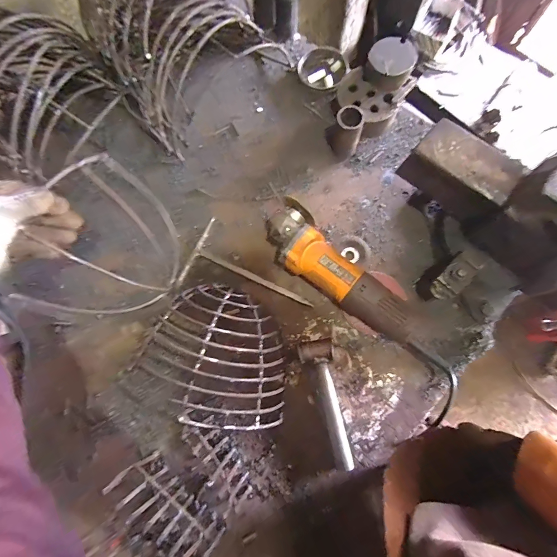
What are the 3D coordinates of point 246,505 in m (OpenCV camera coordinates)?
(-0.045, 0.316, 0.438)

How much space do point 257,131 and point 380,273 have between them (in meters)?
0.337

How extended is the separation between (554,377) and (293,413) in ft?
4.185

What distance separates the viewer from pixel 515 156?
1.065m

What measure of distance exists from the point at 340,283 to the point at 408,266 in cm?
14.0

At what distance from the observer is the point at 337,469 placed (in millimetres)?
434

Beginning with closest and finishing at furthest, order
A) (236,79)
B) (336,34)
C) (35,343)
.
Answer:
(35,343) < (236,79) < (336,34)

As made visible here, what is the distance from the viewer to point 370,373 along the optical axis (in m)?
0.478

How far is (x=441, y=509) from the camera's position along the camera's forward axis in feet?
0.794

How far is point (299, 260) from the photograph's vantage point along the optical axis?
0.460 metres

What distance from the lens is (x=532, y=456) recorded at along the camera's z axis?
0.234m

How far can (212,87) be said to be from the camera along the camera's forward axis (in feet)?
1.863

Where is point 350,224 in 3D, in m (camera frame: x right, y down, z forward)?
(0.122, -0.091, 0.533)

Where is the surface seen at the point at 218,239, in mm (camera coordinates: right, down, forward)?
(-101, -66, 531)

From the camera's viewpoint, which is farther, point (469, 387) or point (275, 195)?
point (469, 387)

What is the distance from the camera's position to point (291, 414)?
0.467 m

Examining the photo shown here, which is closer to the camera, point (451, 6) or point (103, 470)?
point (103, 470)

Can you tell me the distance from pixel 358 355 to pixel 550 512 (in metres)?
0.280

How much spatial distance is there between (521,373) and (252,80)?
1.420m

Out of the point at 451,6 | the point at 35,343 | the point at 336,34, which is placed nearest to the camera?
the point at 35,343

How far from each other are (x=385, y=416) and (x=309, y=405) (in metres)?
0.111

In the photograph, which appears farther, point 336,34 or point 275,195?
point 336,34

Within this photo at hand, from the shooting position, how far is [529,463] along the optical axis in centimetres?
23.5
